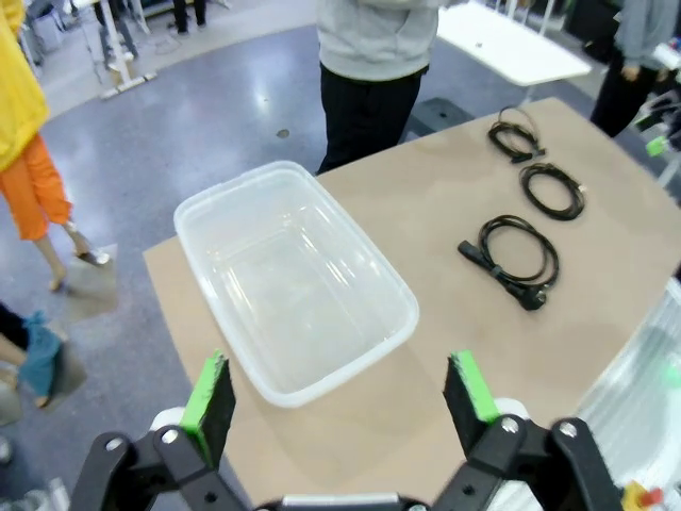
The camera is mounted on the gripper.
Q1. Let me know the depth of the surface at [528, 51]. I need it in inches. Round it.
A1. 47

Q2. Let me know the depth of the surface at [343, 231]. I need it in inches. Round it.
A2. 20

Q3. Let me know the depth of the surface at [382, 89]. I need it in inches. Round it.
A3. 35

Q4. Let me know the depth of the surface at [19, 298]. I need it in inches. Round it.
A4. 59

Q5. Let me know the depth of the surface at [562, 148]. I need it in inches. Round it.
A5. 33

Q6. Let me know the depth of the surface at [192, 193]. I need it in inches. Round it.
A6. 75

